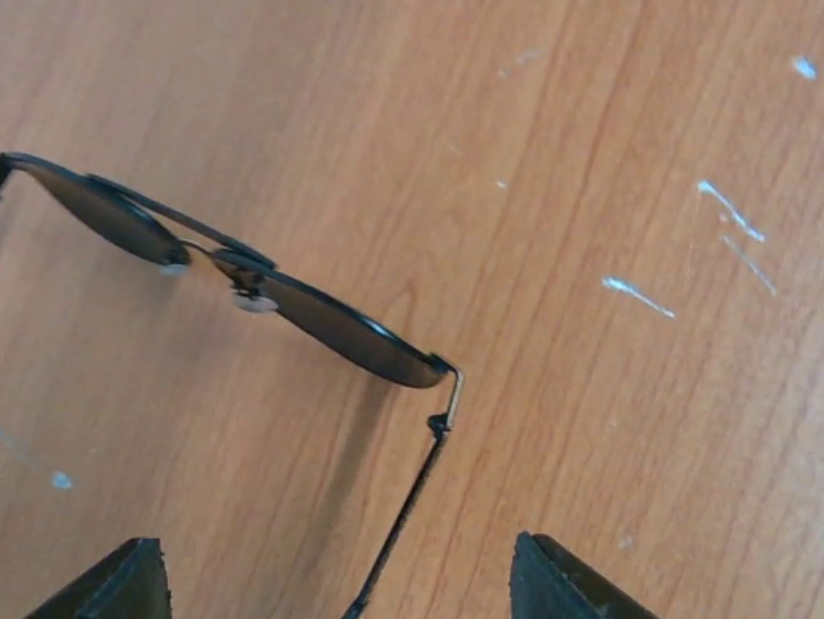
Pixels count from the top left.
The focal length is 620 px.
Along the approach vector, what's the offset from the TCP to the sunglasses located at column 247, row 277?
Answer: 62 millimetres.
For the gripper to line up with the sunglasses located at column 247, row 277, what vertical move in the gripper frame is needed?
Answer: 28 millimetres up.
left/right distance from the fingertips to the sunglasses located at column 247, row 277
Answer: 20 millimetres to the left.
